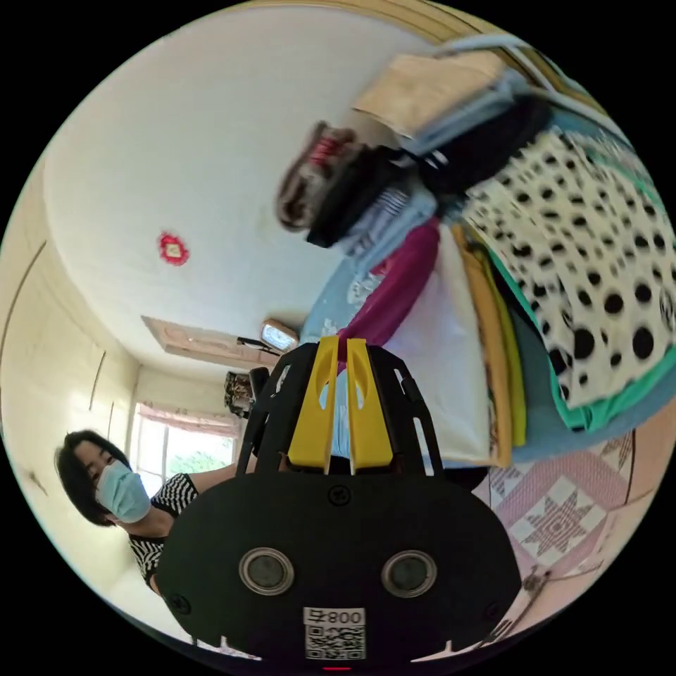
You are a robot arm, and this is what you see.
* **point (255, 265) camera distance:** 4 ft.
* **point (229, 317) or point (191, 401) farther away:** Point (191, 401).
* **point (165, 336) depth estimate:** 7 ft.
* **viewer distance to point (241, 412):** 10 ft.
* **lens-to-point (306, 282) distance:** 5 ft.
* **point (251, 213) depth estimate:** 3 ft.
